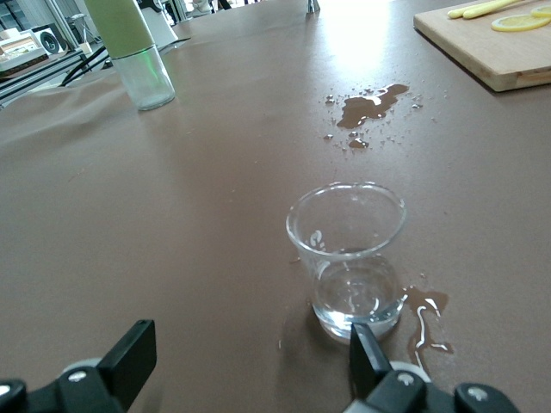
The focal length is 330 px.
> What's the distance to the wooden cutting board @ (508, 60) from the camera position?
32.1 centimetres
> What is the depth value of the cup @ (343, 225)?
22.0 centimetres
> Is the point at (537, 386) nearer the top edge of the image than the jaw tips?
no
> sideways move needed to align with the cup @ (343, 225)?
5.4 centimetres to the right
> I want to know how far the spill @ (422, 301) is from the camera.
16.4 centimetres
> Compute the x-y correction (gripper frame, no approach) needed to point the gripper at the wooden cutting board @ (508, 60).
23.7 centimetres to the right, 18.4 centimetres up
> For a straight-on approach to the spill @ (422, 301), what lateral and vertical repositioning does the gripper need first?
8.2 centimetres to the right, 1.3 centimetres up
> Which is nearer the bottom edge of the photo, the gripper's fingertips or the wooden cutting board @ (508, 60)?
the gripper's fingertips
